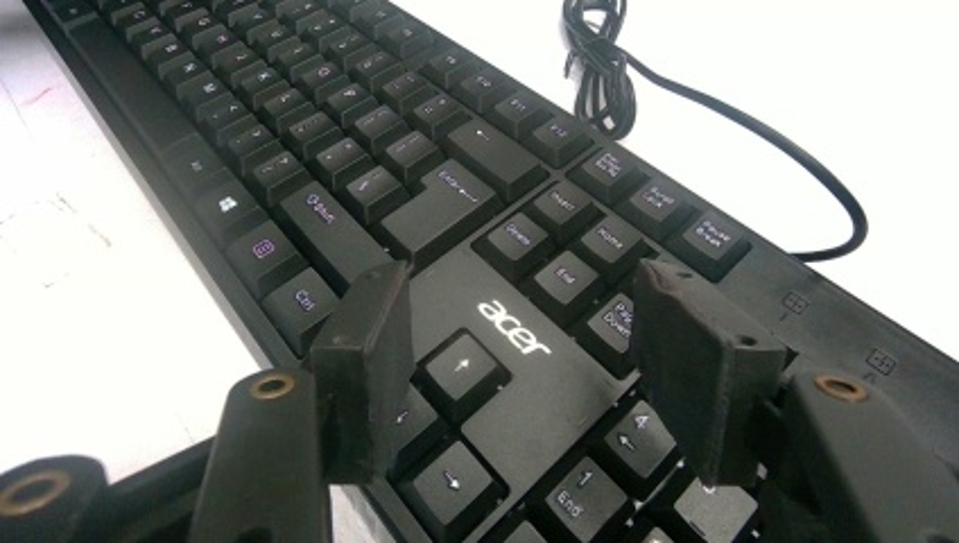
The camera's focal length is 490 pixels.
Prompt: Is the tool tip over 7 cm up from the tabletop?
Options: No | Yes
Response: No

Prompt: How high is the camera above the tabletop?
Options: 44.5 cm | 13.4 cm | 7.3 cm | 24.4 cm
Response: 13.4 cm

